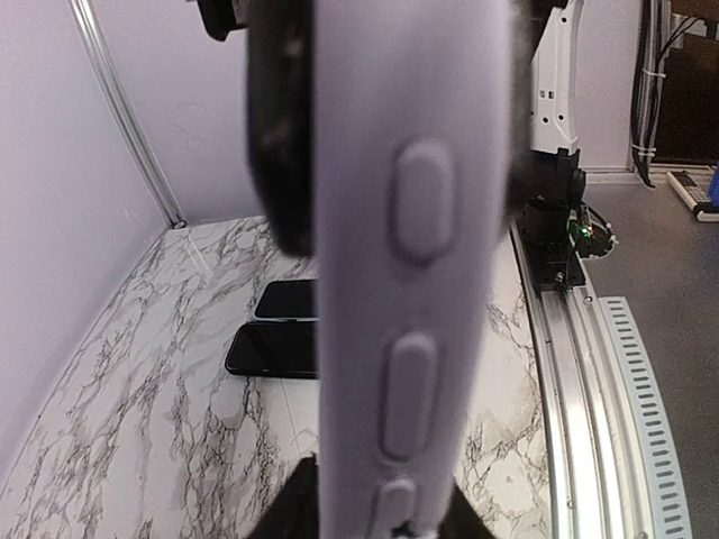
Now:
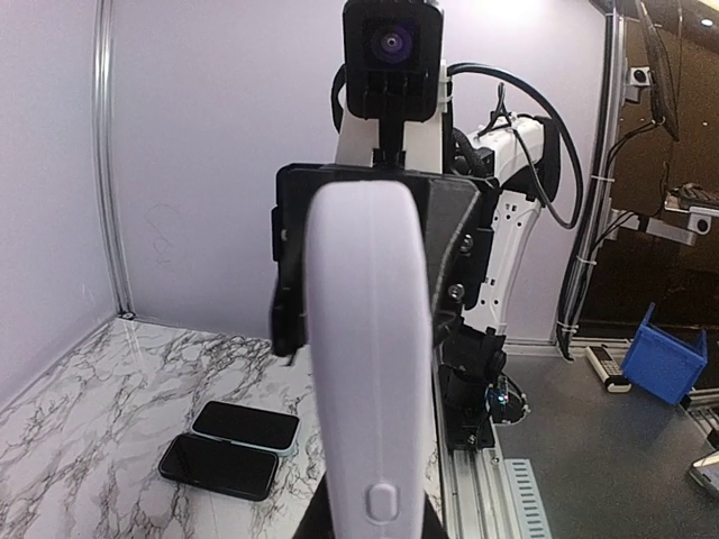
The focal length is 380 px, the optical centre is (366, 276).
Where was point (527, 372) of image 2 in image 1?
[608, 201]
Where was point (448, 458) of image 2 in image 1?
[537, 301]
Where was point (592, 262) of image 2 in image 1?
[661, 74]
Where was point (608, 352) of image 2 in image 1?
[691, 177]
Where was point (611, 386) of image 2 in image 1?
[701, 214]
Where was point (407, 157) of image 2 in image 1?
out of view
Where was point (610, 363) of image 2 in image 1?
[696, 189]
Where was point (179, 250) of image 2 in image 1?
[212, 143]
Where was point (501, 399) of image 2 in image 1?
[585, 231]
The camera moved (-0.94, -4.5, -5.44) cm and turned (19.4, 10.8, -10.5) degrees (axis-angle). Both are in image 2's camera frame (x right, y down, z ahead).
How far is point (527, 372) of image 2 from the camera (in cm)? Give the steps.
In image 1: (608, 201)
Lens distortion: too large to triangulate
Depth ≈ 65.0 cm
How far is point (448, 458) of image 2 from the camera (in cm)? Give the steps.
In image 1: (537, 301)
Lens distortion: too large to triangulate
Depth ≈ 46.3 cm
